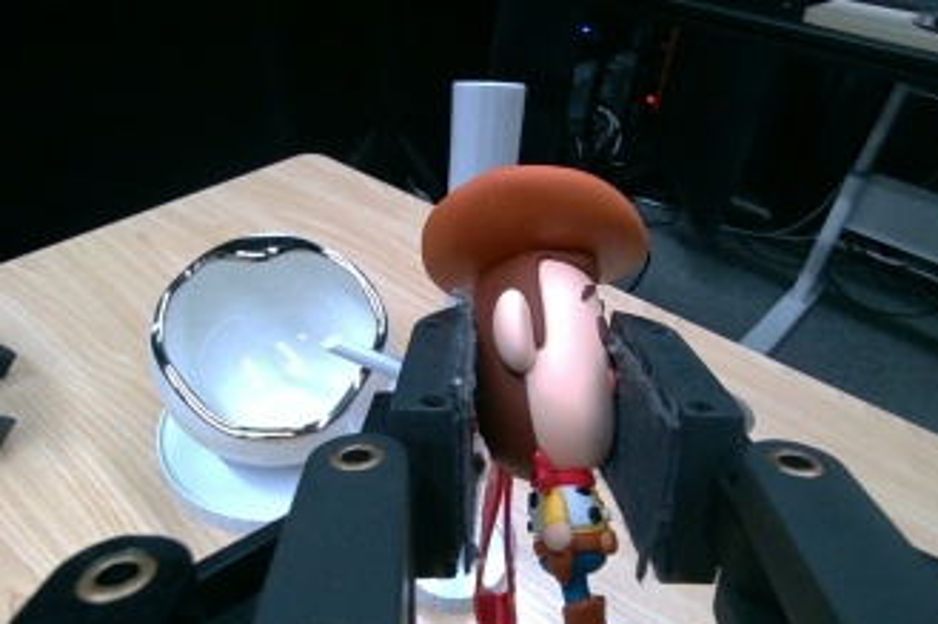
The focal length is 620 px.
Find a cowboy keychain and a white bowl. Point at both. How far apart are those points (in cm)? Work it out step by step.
Cowboy keychain: pixel (534, 235), depth: about 10.8 cm
White bowl: pixel (260, 391), depth: about 39.2 cm
Gap across the image: about 16.1 cm
Depth gap = 39.2 - 10.8 = 28.4 cm
Straight-line distance = sqrt(gap across the image^2 + depth gap^2) = sqrt(16.1^2 + 28.4^2) = 32.6 cm
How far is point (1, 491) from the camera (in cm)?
36.3
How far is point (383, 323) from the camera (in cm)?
35.3
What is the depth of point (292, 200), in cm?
64.6
